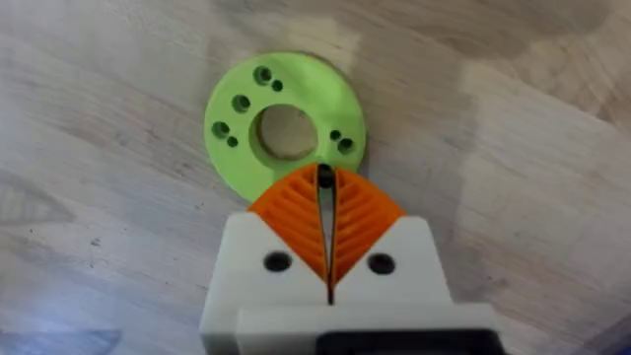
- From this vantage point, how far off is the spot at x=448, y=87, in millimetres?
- 208 mm
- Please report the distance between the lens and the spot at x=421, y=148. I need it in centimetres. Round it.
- 22 cm
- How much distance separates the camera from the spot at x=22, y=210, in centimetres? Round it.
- 25 cm
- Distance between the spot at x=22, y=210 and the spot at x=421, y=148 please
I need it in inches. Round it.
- 11 in
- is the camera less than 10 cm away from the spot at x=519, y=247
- No
